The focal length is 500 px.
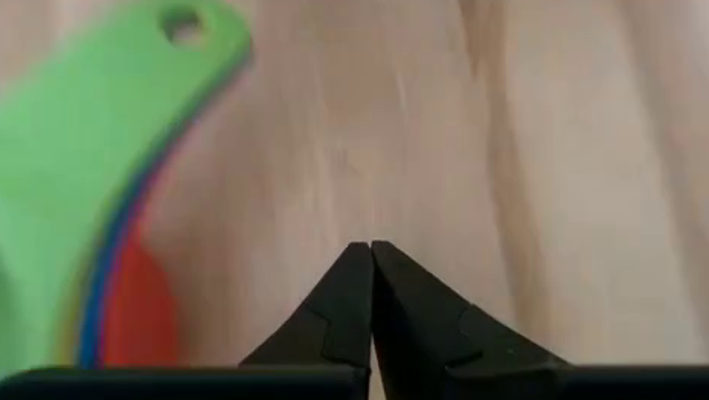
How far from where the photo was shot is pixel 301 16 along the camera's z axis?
6.34 inches

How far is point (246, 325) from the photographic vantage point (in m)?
0.143

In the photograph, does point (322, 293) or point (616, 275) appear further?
point (616, 275)

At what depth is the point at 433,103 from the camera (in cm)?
15.3

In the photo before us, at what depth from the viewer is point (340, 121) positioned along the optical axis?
15.4 centimetres

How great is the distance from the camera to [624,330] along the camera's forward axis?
139mm

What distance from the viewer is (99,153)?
93 millimetres

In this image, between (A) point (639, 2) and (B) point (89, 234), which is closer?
(B) point (89, 234)

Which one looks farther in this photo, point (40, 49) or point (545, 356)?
point (40, 49)

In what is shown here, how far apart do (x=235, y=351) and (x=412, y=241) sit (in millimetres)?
60

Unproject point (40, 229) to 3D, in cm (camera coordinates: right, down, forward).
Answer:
(-5.9, 0.6, 8.9)

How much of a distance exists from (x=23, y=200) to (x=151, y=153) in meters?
0.025

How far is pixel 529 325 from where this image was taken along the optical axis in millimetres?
140

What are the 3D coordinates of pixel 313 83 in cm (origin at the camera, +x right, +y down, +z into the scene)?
(-1.3, -3.7, 15.6)

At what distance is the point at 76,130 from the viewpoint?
0.095m

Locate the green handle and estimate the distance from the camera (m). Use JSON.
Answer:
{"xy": [125, 87], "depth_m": 0.098}

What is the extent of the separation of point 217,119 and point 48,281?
8.1cm
